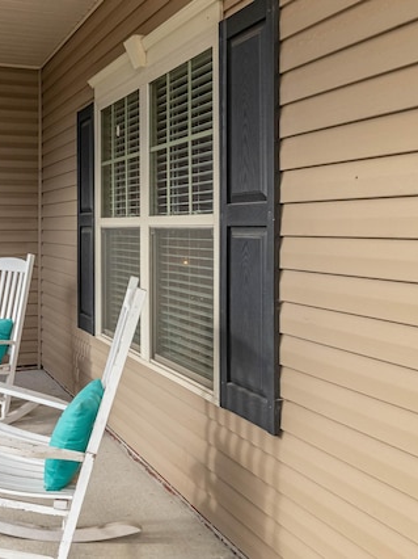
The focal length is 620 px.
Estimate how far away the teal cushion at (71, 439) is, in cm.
220.1
